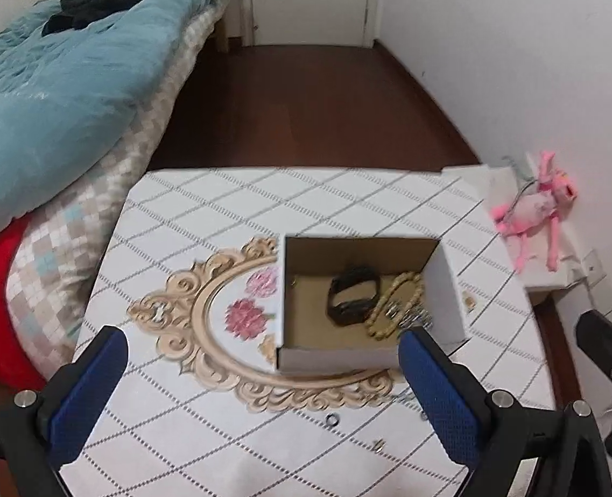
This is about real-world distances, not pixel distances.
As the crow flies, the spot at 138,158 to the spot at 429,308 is 52.7 cm.
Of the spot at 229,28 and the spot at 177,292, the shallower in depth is the spot at 177,292.
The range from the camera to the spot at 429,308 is 36.2 cm.
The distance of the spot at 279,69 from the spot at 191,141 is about 82.3 cm.
